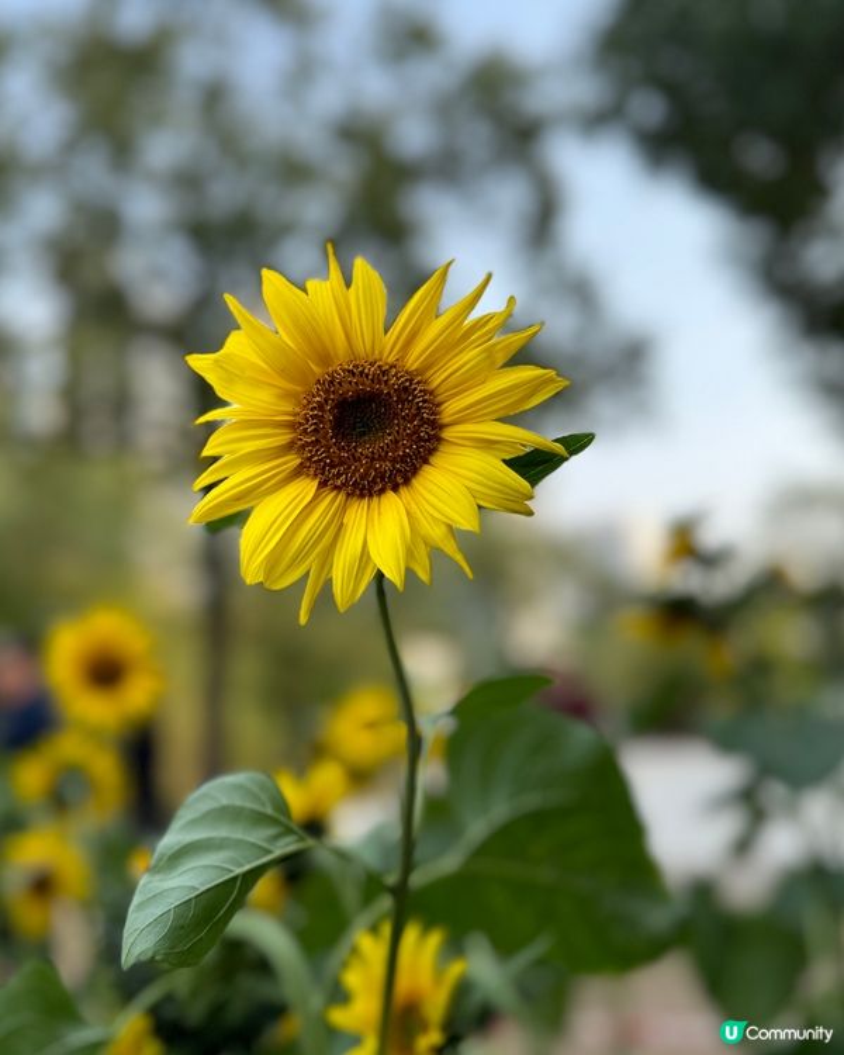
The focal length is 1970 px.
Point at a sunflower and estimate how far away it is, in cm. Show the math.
Position in the image: (365, 429)
Edge pixels: (193, 522), (539, 328)
Size in the image = √((539 - 193)² + (522 - 328)²) = 397 px
Actual size ≈ 12.5 cm
Distance from the camera = focal length × actual size / size in the image = 1970 × 12.5 / 397 = 62.0 cm
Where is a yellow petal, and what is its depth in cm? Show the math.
Position in the image: (502, 394)
Edge pixels: (442, 415), (563, 377)
Size in the image = √((563 - 442)² + (415 - 377)²) = 127 px
Actual size ≈ 3.9 cm
Distance from the camera = focal length × actual size / size in the image = 1970 × 3.9 / 127 = 60.5 cm
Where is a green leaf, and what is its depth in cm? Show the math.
Position in the image: (546, 846)
Edge pixels: (462, 705), (616, 967)
Size in the image = √((616 - 462)² + (967 - 705)²) = 304 px
Actual size ≈ 12.4 cm
Distance from the camera = focal length × actual size / size in the image = 1970 × 12.4 / 304 = 80.4 cm
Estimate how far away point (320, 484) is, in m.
0.628
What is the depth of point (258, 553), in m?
0.606
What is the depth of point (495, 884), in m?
0.804
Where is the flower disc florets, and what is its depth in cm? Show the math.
Position in the image: (366, 428)
Edge pixels: (297, 453), (435, 401)
Size in the image = √((435 - 297)² + (453 - 401)²) = 147 px
Actual size ≈ 4.7 cm
Distance from the camera = focal length × actual size / size in the image = 1970 × 4.7 / 147 = 63.0 cm
